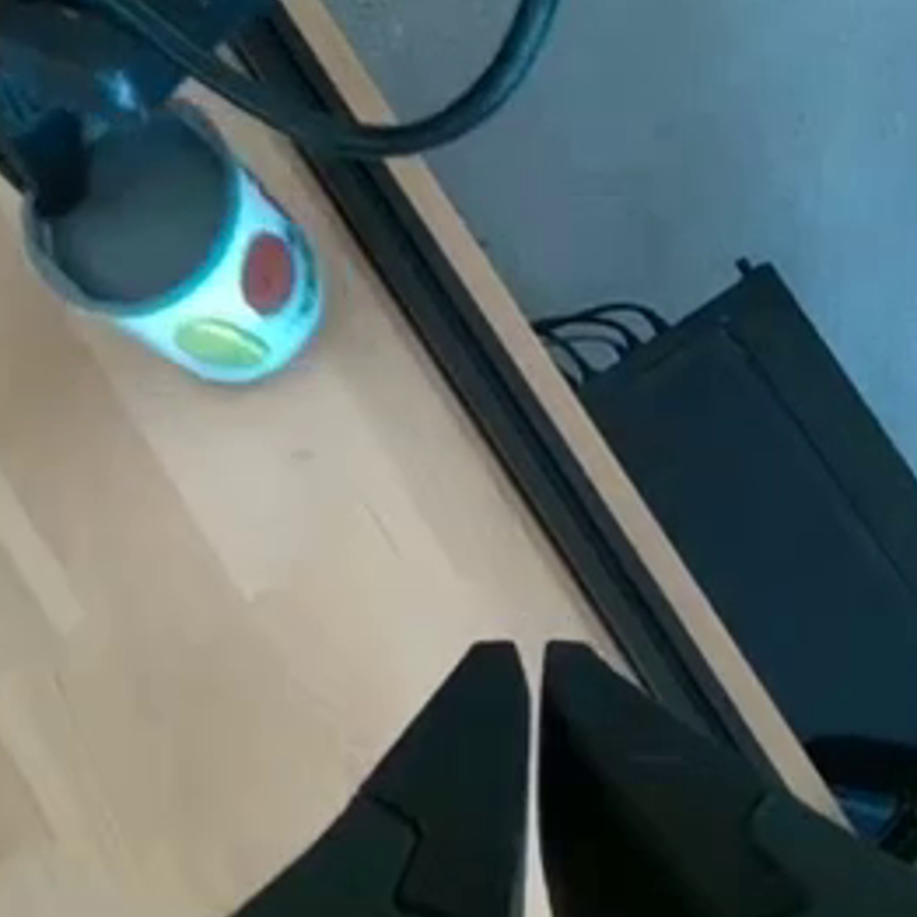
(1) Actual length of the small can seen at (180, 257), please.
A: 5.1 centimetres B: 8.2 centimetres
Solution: B
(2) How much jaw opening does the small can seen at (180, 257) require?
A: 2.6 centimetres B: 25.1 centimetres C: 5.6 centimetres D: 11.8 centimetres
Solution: C
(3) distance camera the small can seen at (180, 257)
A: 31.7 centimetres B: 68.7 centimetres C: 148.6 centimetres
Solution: A
